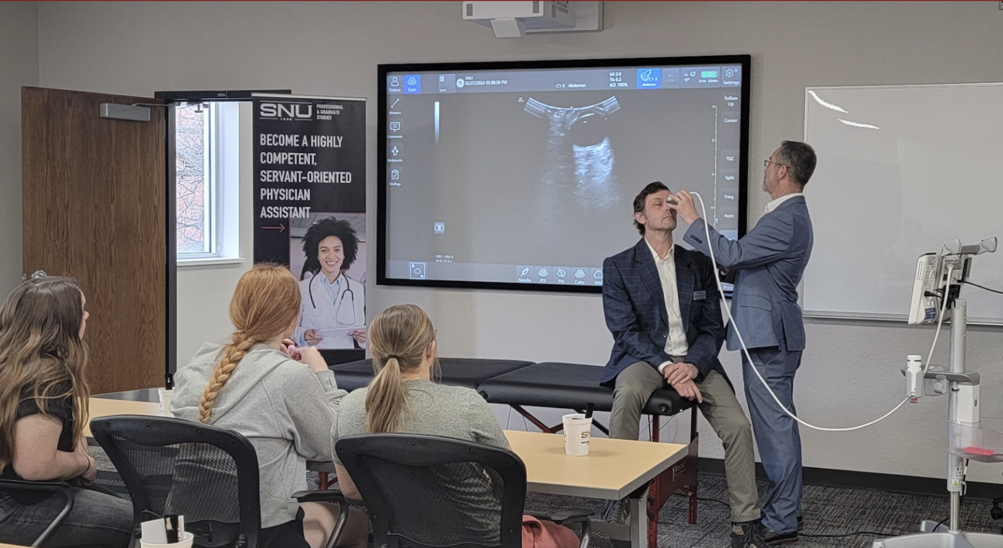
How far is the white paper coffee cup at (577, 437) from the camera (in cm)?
278.9
